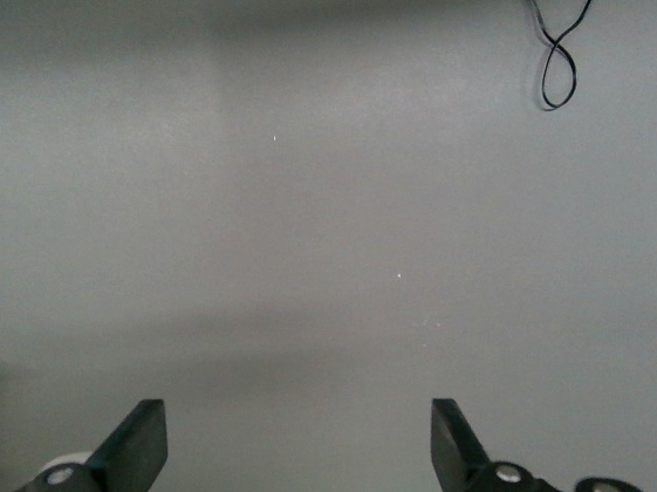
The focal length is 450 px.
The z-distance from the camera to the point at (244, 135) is 0.56 meters.
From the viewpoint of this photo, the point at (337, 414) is 0.62 meters away.
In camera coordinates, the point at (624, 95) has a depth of 0.55 meters.
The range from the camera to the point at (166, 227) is 0.58 meters.
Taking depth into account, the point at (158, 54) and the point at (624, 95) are 0.56 meters apart.
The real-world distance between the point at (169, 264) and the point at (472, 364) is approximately 0.43 meters.
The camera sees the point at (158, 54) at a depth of 0.55 meters.
